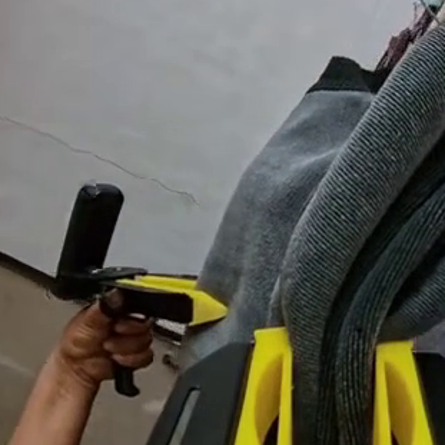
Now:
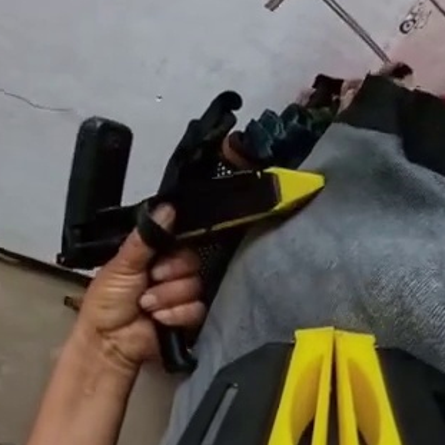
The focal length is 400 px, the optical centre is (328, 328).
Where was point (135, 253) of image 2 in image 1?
moved
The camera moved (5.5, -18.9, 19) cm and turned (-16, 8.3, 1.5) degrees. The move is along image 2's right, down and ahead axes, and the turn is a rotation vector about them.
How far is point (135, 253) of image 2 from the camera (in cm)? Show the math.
In image 1: it moved, so can't triangulate
Depth by eye ≈ 23.2 cm
